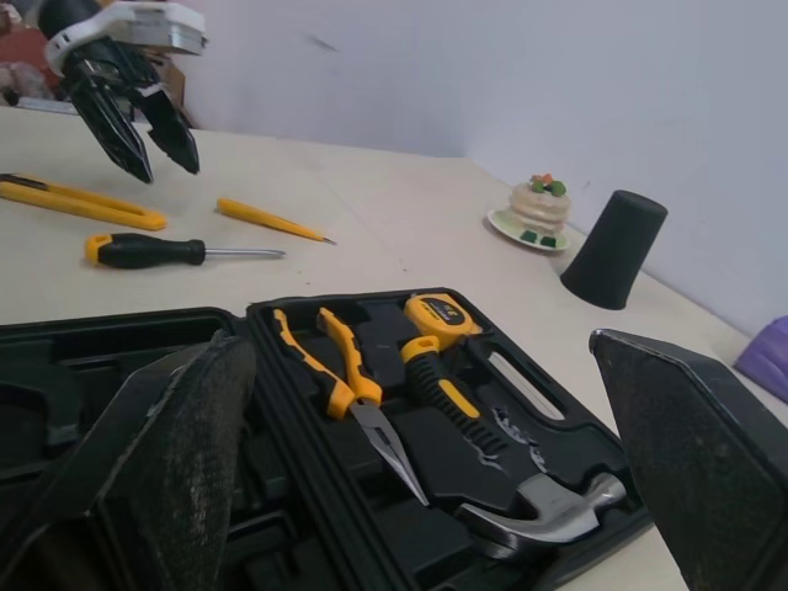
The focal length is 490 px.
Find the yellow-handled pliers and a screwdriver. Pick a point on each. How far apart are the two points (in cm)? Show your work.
Yellow-handled pliers: pixel (357, 394), depth ≈ 28.0 cm
Screwdriver: pixel (121, 251), depth ≈ 35.8 cm
Offset across the image ≈ 20.4 cm
Depth offset = 35.8 - 28.0 = 7.8 cm
Distance = √(offset across the image² + depth offset²) = √(20.4² + 7.8²) = 21.8 cm
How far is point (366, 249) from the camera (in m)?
0.51
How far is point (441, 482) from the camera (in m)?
0.24
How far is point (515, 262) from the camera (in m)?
0.58
